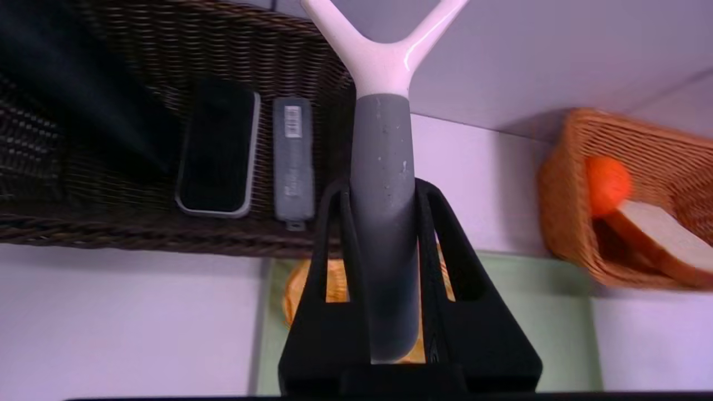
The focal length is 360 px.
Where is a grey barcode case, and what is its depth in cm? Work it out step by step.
Position in the image: (292, 155)
Opposite edges: (273, 164), (312, 164)
Span in pixels = 312 - 273 = 39 px
Physical span ≈ 3.8 cm
Distance from the camera = focal length · physical span / span in pixels = 360 · 3.8 / 39 = 35.1 cm
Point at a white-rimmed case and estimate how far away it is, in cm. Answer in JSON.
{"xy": [217, 151], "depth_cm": 33.2}
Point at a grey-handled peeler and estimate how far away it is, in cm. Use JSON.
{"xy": [382, 128], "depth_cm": 11.7}
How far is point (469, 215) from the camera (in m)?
0.415
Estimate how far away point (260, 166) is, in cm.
35.3
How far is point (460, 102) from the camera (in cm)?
40.5
